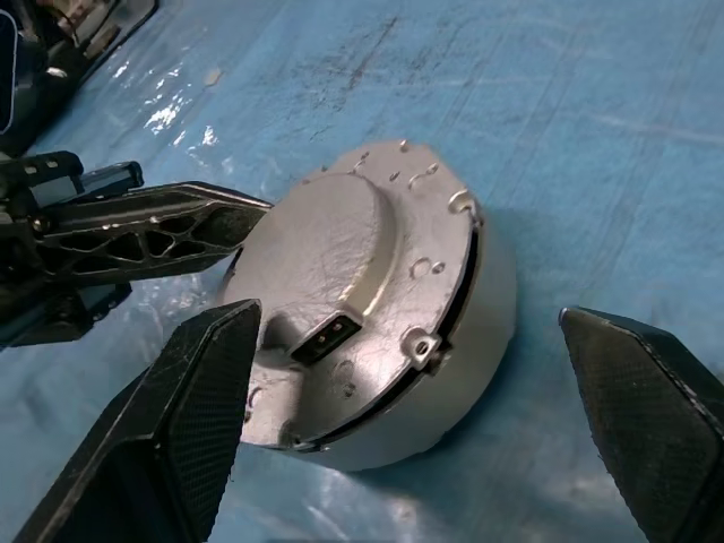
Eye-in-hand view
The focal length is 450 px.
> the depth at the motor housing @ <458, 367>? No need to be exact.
0.10 m
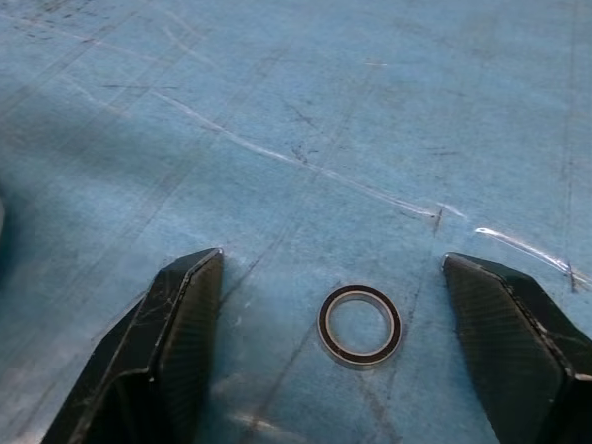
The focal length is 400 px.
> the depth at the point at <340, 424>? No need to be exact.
0.09 m
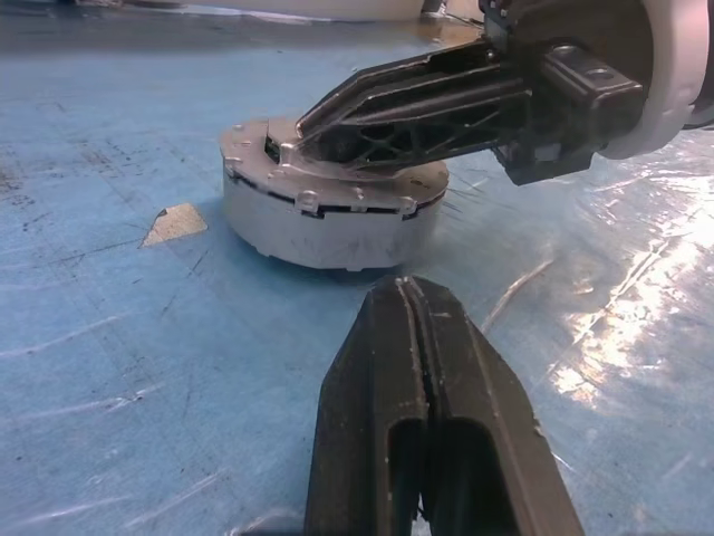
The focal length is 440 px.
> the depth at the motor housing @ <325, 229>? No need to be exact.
0.15 m
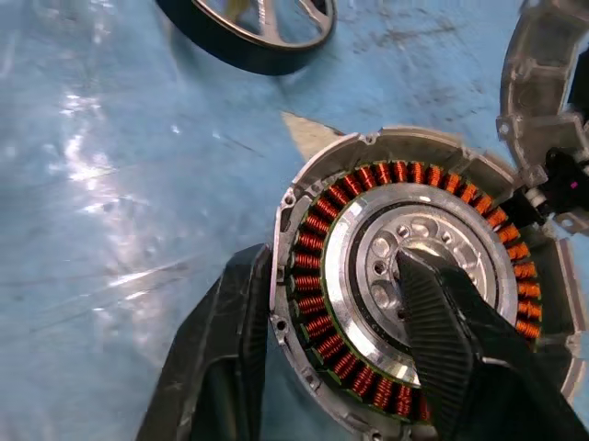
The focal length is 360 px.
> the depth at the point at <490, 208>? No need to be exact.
0.11 m
